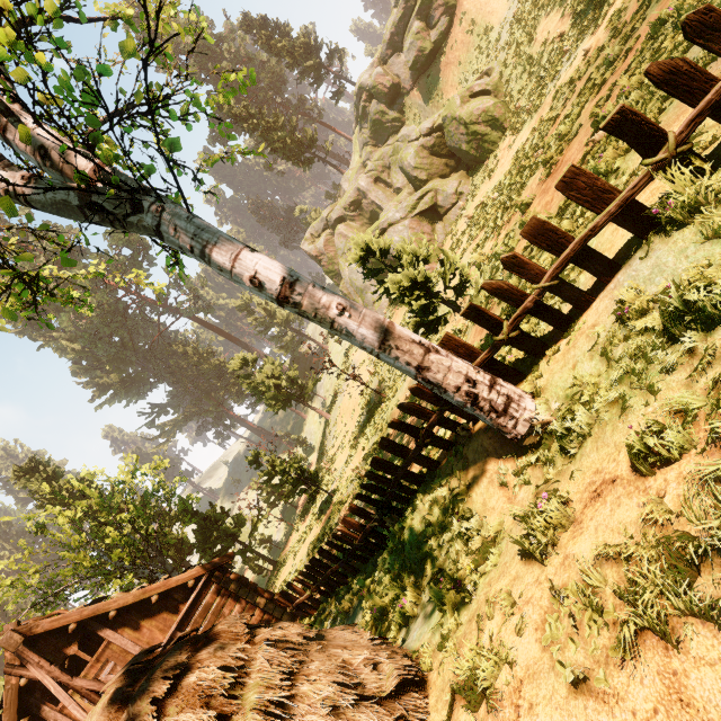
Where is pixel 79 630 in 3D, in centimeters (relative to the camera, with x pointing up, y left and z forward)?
(-886, 923, 1184)

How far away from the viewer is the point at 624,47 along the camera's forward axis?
31.5 ft

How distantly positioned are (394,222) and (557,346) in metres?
20.0

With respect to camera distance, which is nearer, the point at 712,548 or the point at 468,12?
the point at 712,548

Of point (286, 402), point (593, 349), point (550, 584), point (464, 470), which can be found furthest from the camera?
point (286, 402)

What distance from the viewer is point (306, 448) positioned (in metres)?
53.4

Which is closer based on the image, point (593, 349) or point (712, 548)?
point (712, 548)

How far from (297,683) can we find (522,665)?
2.08 metres

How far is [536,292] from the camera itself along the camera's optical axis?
4.72 metres

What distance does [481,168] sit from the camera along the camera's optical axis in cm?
2092

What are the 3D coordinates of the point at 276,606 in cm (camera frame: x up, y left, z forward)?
(-916, 312, 1342)

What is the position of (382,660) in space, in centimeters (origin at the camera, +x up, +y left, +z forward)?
(-326, -24, 392)

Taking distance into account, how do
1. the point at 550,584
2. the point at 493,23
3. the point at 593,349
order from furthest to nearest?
1. the point at 493,23
2. the point at 593,349
3. the point at 550,584

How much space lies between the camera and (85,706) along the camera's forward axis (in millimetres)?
11016

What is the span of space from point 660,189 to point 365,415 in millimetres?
21050

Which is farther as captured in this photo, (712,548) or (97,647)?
(97,647)

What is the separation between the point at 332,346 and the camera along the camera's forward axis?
5531 centimetres

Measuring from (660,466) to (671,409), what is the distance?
471 millimetres

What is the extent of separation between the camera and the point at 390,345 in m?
4.71

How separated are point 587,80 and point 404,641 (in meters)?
15.6

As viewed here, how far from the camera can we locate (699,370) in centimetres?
282

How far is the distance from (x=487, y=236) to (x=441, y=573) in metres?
12.4

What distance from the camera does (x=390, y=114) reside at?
30438 millimetres
